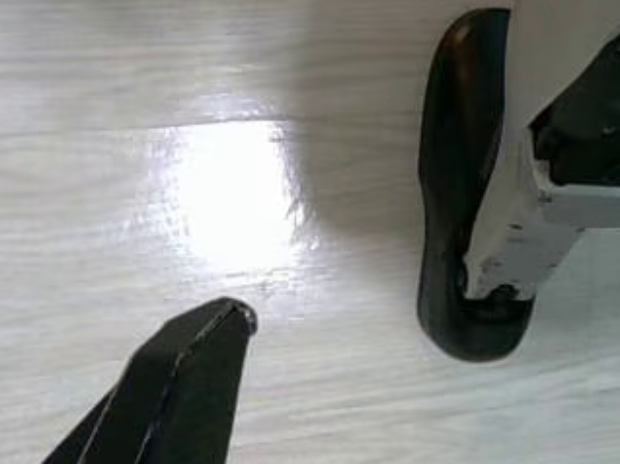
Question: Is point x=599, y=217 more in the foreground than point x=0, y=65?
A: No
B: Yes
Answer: B

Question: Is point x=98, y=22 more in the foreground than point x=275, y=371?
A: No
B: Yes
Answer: B

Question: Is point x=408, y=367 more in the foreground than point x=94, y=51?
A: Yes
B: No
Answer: B

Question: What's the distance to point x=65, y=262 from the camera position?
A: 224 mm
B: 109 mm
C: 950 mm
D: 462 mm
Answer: D

